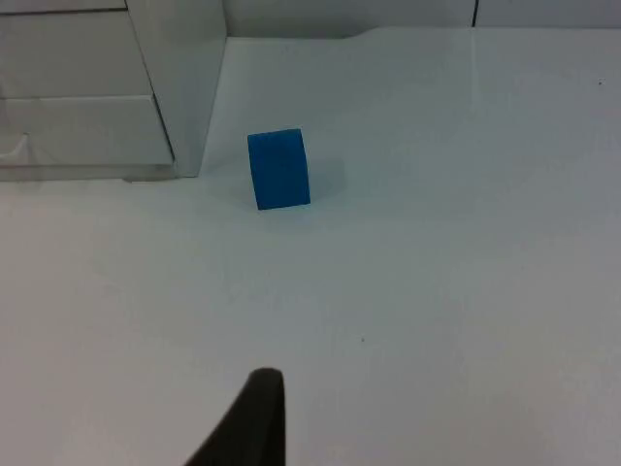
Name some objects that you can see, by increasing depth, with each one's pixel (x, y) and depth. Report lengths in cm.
white drawer cabinet: [89, 88], 49.5 cm
blue block: [278, 167], 50.8 cm

